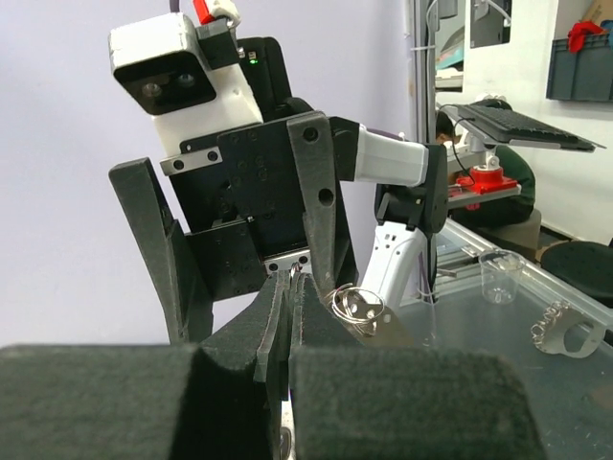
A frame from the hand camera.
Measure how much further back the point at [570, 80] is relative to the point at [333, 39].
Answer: 60.6 in
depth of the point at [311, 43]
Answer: 24.6 in
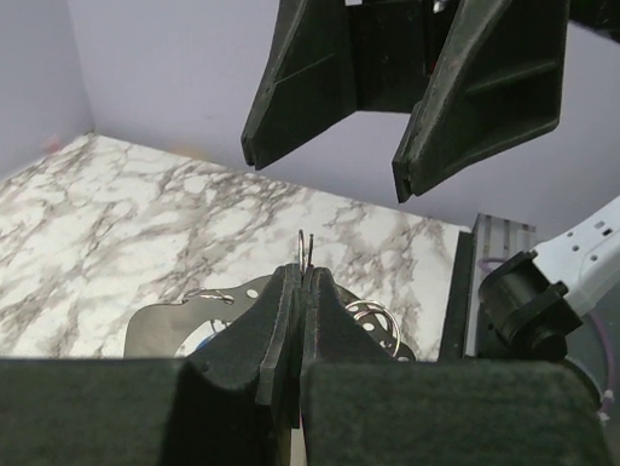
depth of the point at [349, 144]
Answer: 30.6 in
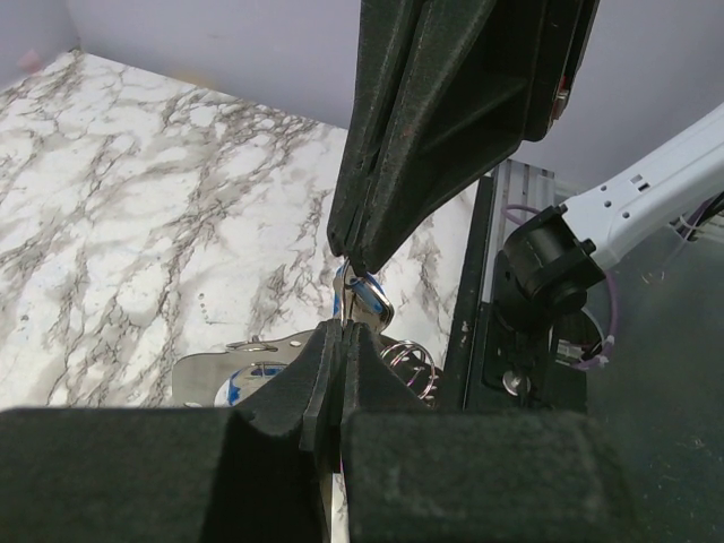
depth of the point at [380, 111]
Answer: 4.8 in
